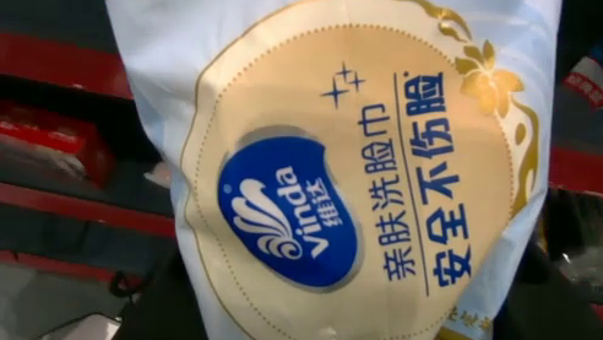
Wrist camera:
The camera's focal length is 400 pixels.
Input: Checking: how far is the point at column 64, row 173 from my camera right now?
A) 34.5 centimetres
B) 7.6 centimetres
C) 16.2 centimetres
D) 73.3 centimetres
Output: D
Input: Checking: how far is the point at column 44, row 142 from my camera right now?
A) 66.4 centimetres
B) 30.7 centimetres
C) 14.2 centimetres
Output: A
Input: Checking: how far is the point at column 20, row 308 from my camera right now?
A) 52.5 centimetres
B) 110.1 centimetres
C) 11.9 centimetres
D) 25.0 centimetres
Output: B
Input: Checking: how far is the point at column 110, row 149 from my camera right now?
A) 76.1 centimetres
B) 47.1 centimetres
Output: A
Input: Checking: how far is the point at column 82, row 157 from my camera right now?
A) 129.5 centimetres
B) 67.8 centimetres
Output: B
